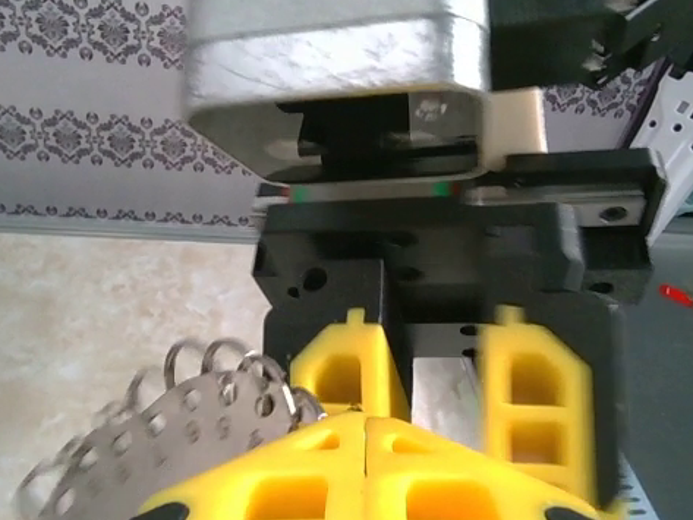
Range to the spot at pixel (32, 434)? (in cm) The depth is 47.1 cm.
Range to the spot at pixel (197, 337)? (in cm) The depth is 57.4 cm.
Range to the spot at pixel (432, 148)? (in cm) The depth is 10.7 cm.
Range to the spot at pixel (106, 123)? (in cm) The depth is 66.9 cm.
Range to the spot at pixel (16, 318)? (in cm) The depth is 55.6 cm.
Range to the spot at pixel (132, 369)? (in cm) The depth is 53.3 cm.
